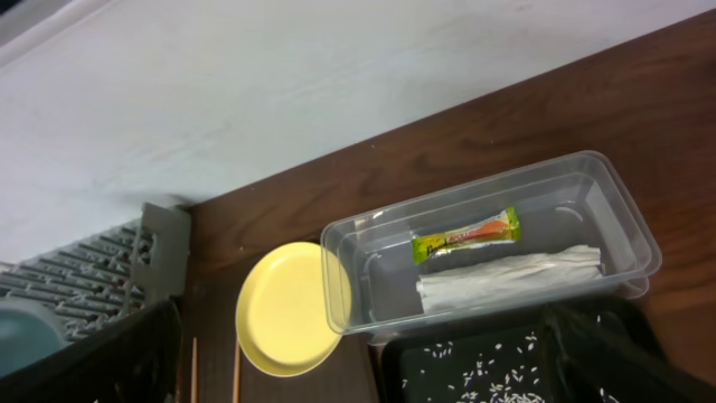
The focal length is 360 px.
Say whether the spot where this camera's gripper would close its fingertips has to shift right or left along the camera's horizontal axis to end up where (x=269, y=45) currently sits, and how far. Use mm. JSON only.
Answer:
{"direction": "left", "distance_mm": 104}

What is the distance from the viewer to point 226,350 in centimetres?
54.5

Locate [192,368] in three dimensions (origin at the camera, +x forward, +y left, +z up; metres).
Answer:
(0.553, 0.248, -0.259)

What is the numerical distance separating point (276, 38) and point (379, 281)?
337 mm

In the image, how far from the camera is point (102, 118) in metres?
0.498

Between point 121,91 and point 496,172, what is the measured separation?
0.510 meters

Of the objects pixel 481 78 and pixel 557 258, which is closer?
pixel 557 258

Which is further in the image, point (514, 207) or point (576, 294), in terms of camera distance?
point (514, 207)

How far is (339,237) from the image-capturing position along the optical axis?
0.461m

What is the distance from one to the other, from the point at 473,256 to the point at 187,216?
0.524 metres

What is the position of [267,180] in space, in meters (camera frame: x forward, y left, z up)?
(0.665, 0.159, 0.035)

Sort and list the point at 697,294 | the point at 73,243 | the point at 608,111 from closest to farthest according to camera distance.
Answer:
the point at 697,294
the point at 608,111
the point at 73,243

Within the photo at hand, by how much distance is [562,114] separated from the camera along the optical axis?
1.648 feet

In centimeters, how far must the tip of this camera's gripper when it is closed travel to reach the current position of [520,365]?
37.5

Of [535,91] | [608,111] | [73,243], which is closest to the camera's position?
[608,111]

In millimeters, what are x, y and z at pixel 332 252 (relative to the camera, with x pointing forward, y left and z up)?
(447, 27, -65)

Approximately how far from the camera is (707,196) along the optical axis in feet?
1.302

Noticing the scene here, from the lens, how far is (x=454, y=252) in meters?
0.475

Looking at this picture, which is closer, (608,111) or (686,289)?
(686,289)

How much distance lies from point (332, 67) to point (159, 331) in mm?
444

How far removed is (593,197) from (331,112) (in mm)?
363

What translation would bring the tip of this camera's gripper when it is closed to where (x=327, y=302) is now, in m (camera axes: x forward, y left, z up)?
(0.310, 0.031, -0.080)

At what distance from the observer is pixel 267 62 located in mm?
459

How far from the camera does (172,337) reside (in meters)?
0.094

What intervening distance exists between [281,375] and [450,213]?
1.021 feet

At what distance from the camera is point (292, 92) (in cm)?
50.7

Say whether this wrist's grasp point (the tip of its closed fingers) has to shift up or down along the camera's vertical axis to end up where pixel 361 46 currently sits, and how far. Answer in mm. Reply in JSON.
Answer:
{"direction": "up", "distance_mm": 228}
